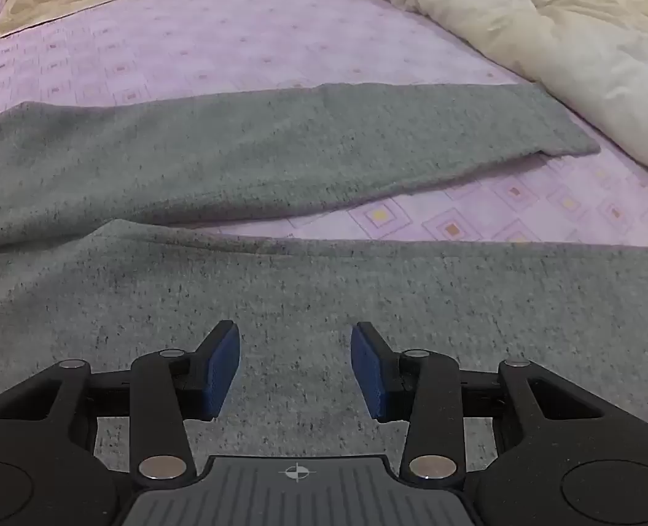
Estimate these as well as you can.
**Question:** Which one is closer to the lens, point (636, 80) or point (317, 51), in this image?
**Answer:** Point (636, 80) is closest.

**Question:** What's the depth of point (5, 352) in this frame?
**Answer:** About 25 centimeters from the camera.

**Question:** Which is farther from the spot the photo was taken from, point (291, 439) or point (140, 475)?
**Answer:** Point (291, 439) is further.

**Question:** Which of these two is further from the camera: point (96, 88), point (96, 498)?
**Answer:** point (96, 88)

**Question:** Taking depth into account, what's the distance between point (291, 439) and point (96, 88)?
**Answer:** approx 46 centimeters

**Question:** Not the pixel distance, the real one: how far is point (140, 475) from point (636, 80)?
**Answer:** That's roughly 61 centimeters.

